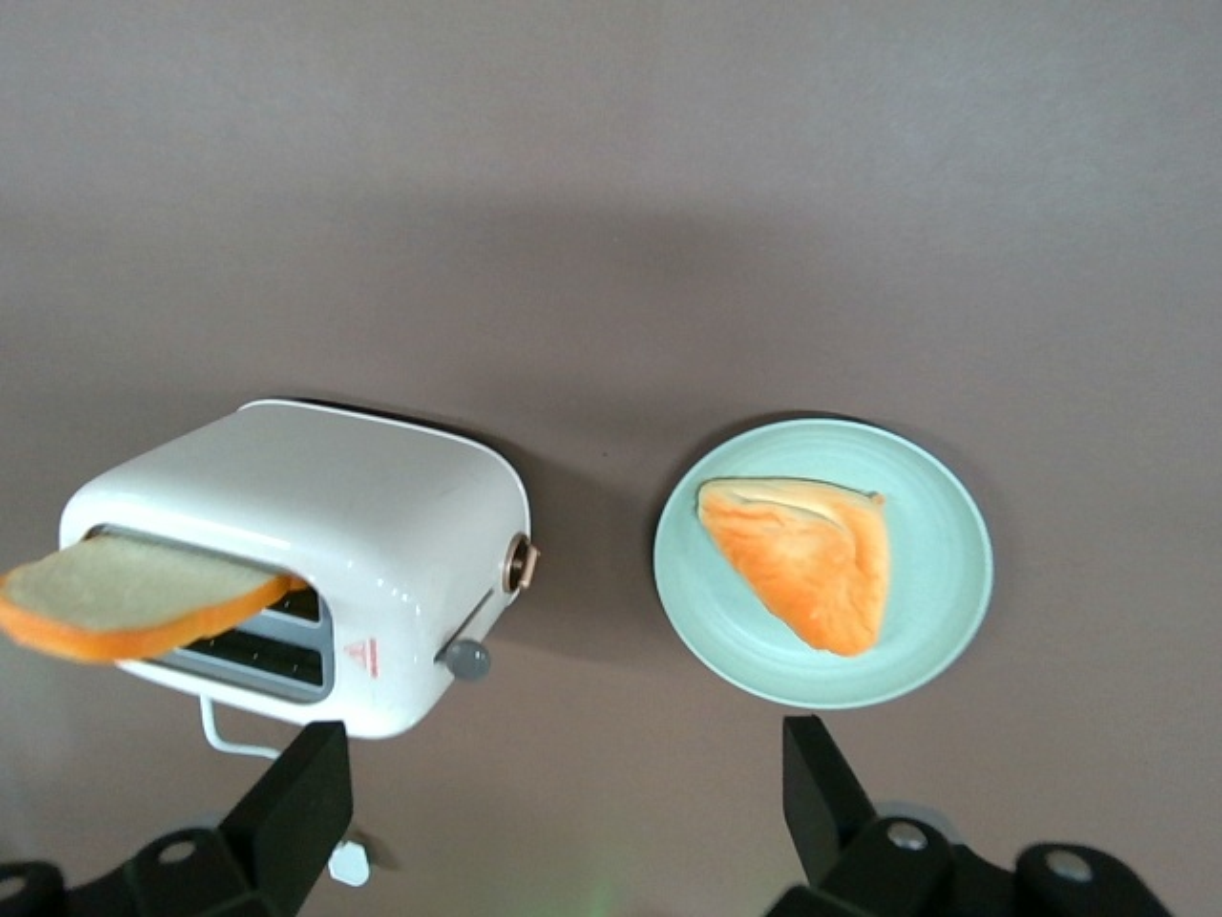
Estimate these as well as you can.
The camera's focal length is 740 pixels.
Let's figure out how wide the green plate is. Roughly is fine.

20 centimeters

Using depth, how far is the toaster button at (x=463, y=660) from the green plate at (x=955, y=575)? Roughly is fine.

29 centimeters

How far from the cream-white toaster at (x=308, y=575) is the bread slice at (x=134, y=598)? Roughly is fine.

7 centimeters

Give the depth of the bread slice relative to the camera. Roughly is fine.

33 centimeters

The cream-white toaster and the orange pastry: which of them is farther from the lens?

the orange pastry

